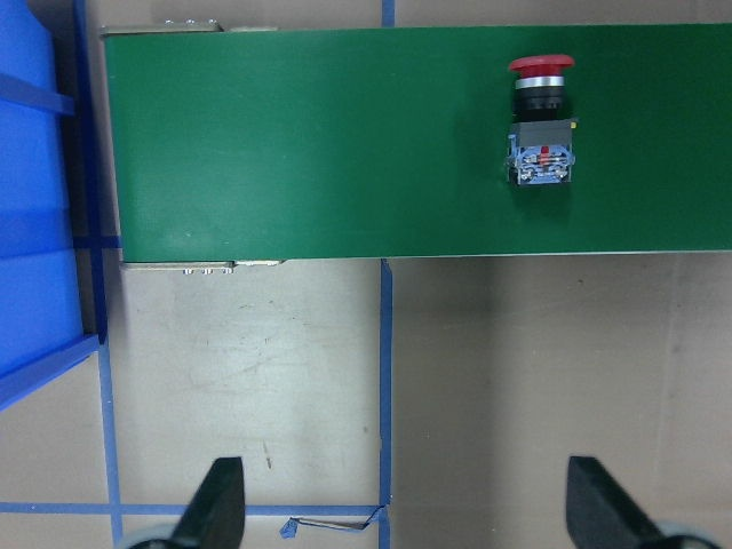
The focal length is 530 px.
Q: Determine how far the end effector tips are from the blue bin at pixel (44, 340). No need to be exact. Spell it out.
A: thirty-four centimetres
